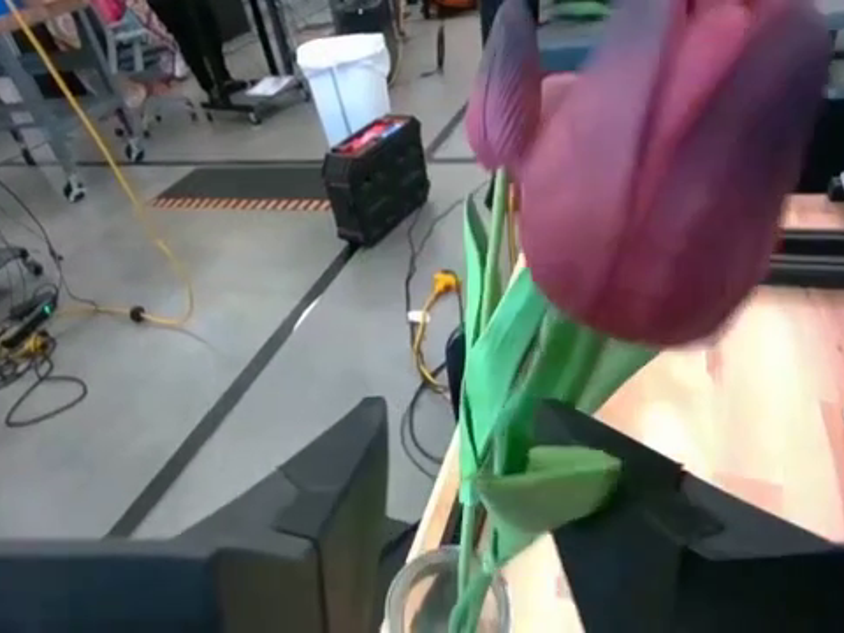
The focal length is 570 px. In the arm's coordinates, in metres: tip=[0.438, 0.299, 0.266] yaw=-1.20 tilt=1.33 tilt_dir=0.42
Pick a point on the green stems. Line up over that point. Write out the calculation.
Green stems: at (486, 380)
Spot straight below the gripper: below the image
Gap right in the image: about 0.004 m
Gap up in the image: about 0.053 m
Image right, in the arm's axes = (cos(yaw), sin(yaw)) = (cos(-1.20), sin(-1.20)) = (0.362, -0.932)
Image up, in the arm's axes = (-sin(yaw), cos(yaw)) = (0.932, 0.362)
Move = gap right * image right + gap up * image up = 0.004 * (0.362, -0.932) + 0.053 * (0.932, 0.362) = (0.051, 0.015) m
New position = tip + move = (0.438, 0.299) + (0.051, 0.015) = (0.489, 0.314) m
Length of the move = sqrt(0.051^2 + 0.015^2) = 0.053 m
Lined up before the move (within 0.02 m)? 0.053 >= 0.02, so no
